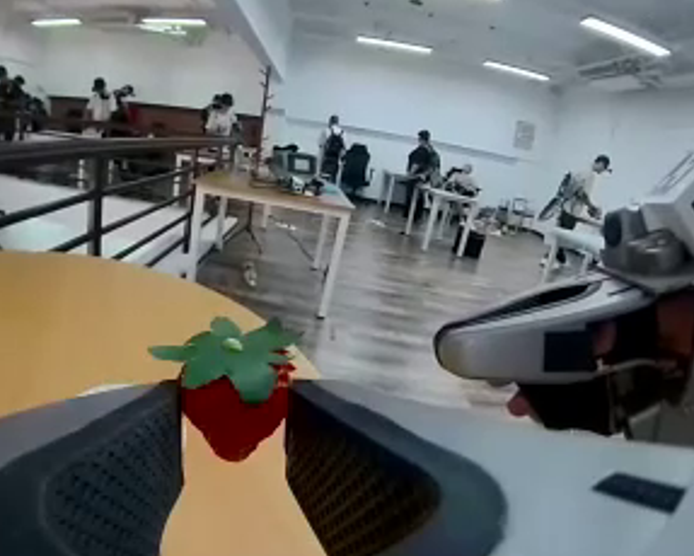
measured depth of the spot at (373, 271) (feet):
12
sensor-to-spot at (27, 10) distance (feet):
12
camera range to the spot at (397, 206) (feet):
20
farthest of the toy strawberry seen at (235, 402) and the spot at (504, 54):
spot at (504, 54)
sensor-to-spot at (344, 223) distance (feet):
7
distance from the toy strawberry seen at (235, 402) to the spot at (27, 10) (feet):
26
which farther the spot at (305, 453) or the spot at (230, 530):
spot at (230, 530)
